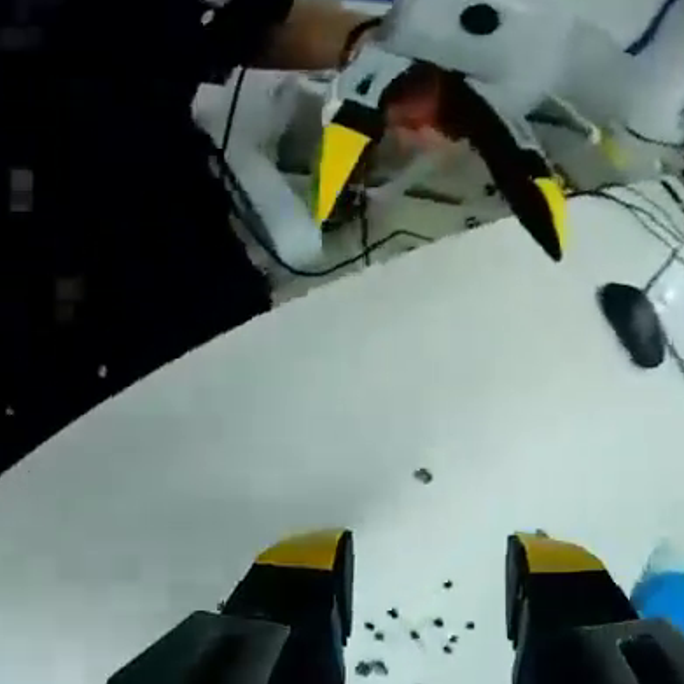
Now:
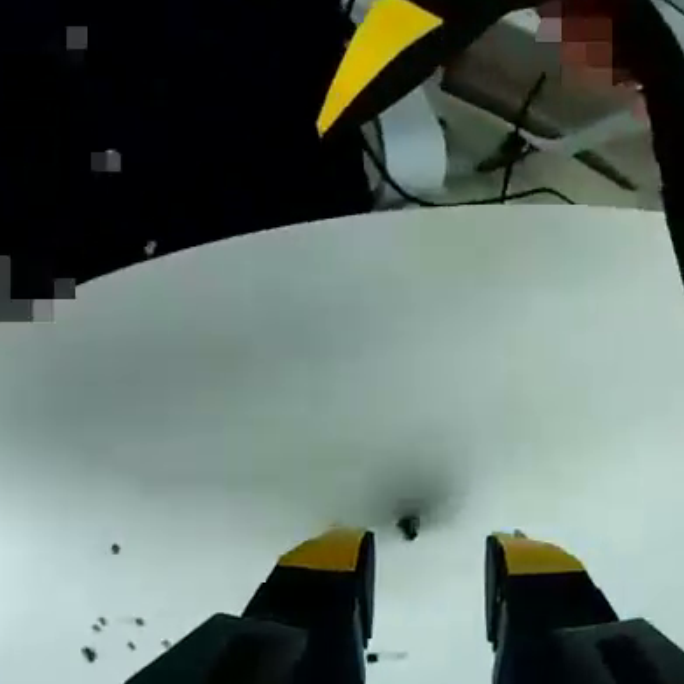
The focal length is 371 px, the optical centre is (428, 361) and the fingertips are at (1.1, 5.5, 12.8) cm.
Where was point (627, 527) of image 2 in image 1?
[551, 449]
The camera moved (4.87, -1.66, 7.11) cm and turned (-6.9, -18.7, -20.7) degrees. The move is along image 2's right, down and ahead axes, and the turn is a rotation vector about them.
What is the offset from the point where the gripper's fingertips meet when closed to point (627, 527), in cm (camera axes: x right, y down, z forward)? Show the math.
Same point in image 1: (551, 449)
Lens distortion: too large to triangulate
Depth: about 15.4 cm
Right of the camera: about 10.0 cm
Down from the camera: about 8.4 cm
Offset = (right, down, depth) - fingertips = (10.0, 8.4, 15.4) - (1.1, 5.5, 12.8) = (8.9, 2.9, 2.6) cm
Between the fingers? no
